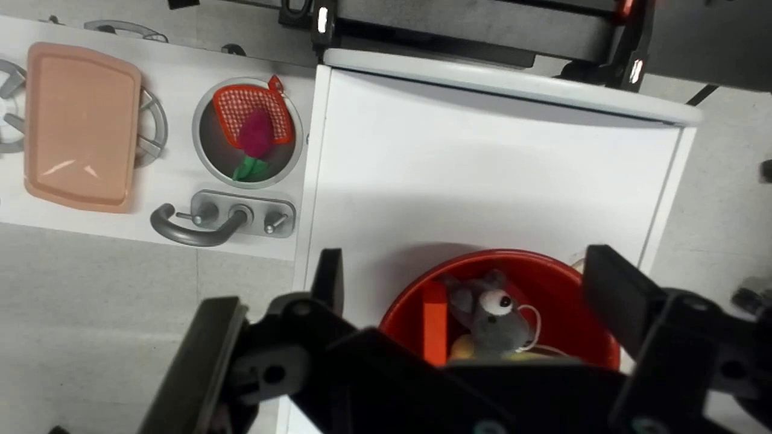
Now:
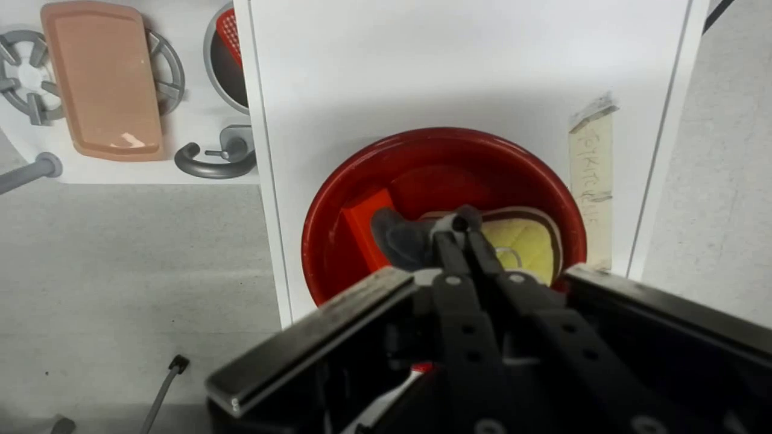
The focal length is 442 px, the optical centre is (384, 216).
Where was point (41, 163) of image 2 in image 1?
out of view
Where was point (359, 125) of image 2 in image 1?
[395, 234]
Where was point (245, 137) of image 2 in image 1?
[219, 204]
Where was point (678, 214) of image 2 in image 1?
hidden
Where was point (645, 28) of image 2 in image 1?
[633, 196]
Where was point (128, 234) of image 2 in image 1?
[31, 279]
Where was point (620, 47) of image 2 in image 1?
[613, 206]
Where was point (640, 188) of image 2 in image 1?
hidden
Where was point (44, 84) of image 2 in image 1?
[8, 116]
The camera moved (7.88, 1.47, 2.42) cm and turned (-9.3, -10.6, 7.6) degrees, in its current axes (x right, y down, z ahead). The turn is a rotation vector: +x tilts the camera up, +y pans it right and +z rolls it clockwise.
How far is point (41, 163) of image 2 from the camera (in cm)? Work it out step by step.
Match in image 1: out of view, so can't triangulate
Estimated depth ≈ 72.1 cm
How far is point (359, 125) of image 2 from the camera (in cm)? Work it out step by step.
Match in image 1: (395, 234)
Lens distortion: small
With the camera's turn undone = (395, 234) rotated by (9.3, 10.6, -7.6) degrees = (476, 154)
Disparity in x = 476 − 359 = 117 px
Pixels from centre = 476 − 384 = 92 px
Depth = (focal length × move right − pixels from centre × move ahead) ÷ disparity = (442 × 7.88 − 92 × 2.42) ÷ 117 = (3482.96 − 222.64) ÷ 117 = 3260.32 ÷ 117 = 27.9 cm
